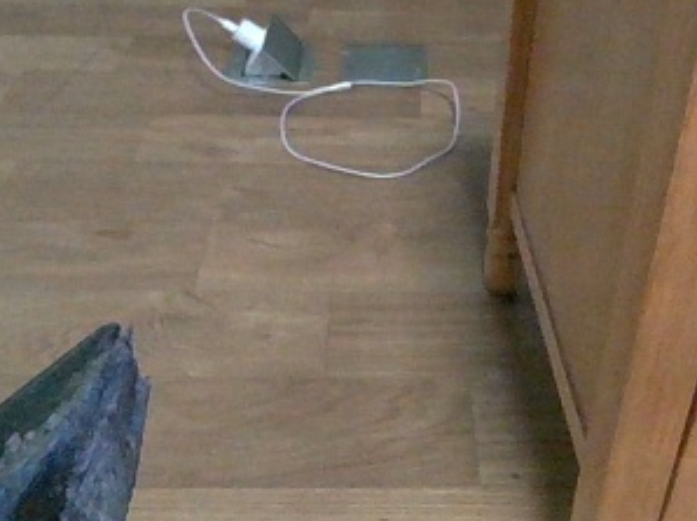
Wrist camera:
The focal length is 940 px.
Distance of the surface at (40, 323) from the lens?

Approximately 0.933 meters.

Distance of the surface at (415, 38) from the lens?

Approximately 1.458 meters.

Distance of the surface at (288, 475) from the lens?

Approximately 0.778 meters.

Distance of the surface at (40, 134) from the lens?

Approximately 1.217 meters.

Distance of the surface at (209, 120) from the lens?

Approximately 1.249 meters.

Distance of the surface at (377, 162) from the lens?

Approximately 1.158 meters.

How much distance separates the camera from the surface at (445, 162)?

Close to 1.155 meters.

